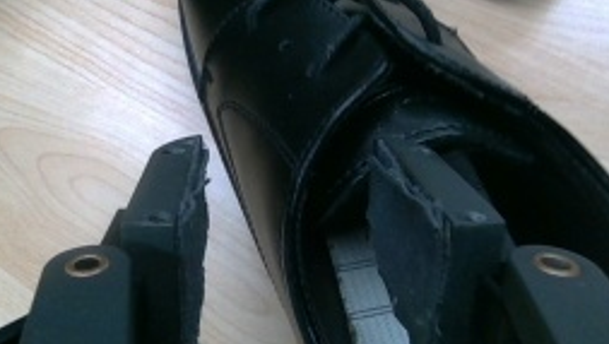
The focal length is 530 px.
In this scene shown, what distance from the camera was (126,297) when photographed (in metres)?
0.063

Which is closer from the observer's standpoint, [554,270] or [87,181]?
[554,270]

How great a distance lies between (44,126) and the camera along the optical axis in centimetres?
23.5

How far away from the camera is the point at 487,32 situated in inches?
9.43

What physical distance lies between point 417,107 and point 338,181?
0.95 inches

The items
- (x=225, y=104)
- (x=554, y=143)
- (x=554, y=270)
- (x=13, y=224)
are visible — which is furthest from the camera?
(x=13, y=224)

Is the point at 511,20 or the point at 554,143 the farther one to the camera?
the point at 511,20

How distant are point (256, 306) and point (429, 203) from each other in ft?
0.422

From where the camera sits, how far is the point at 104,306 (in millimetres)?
61

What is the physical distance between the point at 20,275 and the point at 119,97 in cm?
9.0

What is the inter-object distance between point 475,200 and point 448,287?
0.52 inches

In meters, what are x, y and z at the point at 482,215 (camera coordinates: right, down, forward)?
(0.024, 0.006, 0.076)

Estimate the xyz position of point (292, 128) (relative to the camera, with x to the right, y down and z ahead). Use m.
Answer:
(-0.003, -0.010, 0.115)

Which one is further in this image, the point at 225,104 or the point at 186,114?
the point at 186,114

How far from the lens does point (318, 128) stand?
10.6cm

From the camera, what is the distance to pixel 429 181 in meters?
0.085

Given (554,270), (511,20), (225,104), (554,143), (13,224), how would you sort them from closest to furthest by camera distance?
1. (554,270)
2. (554,143)
3. (225,104)
4. (13,224)
5. (511,20)

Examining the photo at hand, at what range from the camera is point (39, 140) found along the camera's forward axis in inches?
9.14

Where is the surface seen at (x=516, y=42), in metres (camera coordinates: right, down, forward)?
(0.091, -0.057, 0.236)

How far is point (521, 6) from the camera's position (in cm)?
24.4

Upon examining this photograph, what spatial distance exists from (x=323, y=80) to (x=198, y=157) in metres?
0.040

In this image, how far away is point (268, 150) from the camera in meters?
0.121

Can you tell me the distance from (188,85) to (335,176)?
0.146 metres
